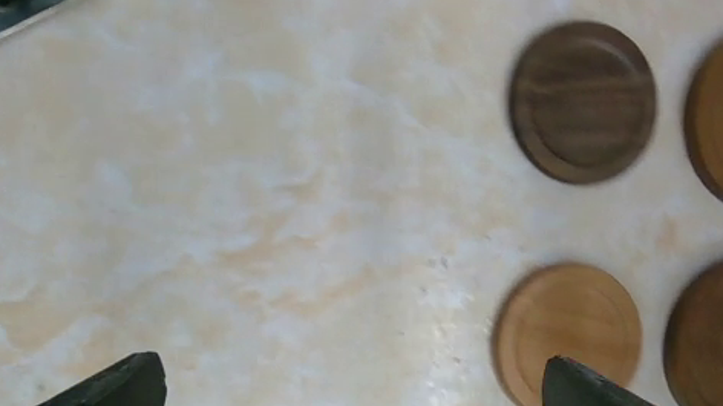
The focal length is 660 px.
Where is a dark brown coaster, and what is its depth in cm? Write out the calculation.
Pixel: (582, 94)
Opposite edges: (582, 22), (582, 183)
Size in pixels = 183 - 22 = 161 px
Real size: about 8.8 cm
Distance from the camera = focal length * real size / size in pixels = 660 * 8.8 / 161 = 36.1 cm
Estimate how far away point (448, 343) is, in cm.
36.3
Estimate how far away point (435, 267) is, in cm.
35.8
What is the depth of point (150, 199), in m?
0.327
